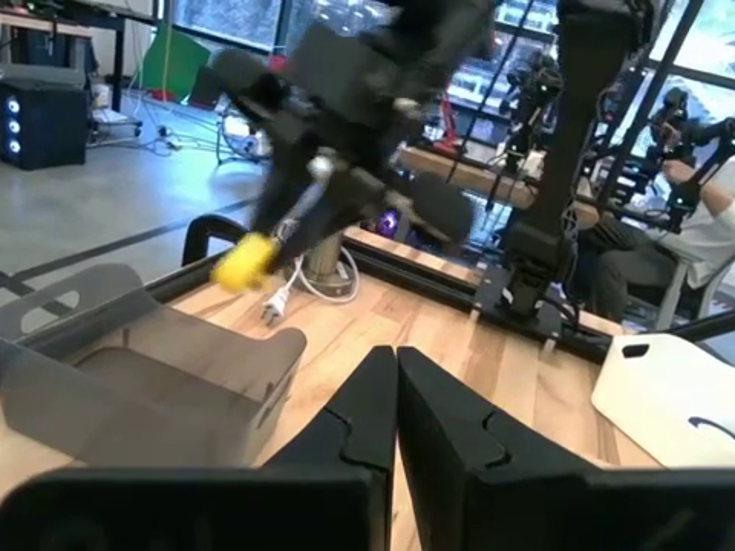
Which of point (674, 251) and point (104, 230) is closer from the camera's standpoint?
point (674, 251)

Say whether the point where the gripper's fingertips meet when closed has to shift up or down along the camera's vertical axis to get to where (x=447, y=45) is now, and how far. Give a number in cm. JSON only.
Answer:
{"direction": "up", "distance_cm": 15.2}

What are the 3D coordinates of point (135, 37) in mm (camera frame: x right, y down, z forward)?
(-2144, -2201, 4495)

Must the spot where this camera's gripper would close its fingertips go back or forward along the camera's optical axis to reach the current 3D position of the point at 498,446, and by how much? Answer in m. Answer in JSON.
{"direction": "back", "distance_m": 0.046}

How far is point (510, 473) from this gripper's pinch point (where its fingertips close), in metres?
0.054

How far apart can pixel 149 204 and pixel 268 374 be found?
301.7cm

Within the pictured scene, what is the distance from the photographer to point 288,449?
63 millimetres

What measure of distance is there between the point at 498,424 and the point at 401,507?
33.7 centimetres

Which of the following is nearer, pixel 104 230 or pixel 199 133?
pixel 104 230

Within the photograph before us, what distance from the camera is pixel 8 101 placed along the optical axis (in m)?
2.942

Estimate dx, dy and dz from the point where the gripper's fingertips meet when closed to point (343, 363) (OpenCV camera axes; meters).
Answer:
(-0.032, 0.073, 0.415)

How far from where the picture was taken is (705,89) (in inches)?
153.28

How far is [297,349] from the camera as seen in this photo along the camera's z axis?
0.392m

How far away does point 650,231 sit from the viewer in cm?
205.2

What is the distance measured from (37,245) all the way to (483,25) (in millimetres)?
2568

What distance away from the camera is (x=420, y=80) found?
0.903 feet

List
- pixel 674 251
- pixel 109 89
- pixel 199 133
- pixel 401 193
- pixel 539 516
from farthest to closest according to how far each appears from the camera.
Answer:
pixel 199 133
pixel 109 89
pixel 674 251
pixel 401 193
pixel 539 516

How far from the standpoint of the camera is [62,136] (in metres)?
3.233

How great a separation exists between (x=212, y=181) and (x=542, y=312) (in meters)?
3.528

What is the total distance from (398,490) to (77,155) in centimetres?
378.4

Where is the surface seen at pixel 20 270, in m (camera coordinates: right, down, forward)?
(-1.485, -0.023, 2.055)

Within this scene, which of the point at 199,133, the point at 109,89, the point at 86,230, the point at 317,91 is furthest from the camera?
the point at 199,133

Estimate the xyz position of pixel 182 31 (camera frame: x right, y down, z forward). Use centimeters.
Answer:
(-180.6, -238.9, 477.9)

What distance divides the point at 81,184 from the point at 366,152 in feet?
11.171

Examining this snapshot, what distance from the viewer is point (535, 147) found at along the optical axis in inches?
79.53

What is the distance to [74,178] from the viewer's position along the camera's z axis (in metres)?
3.157
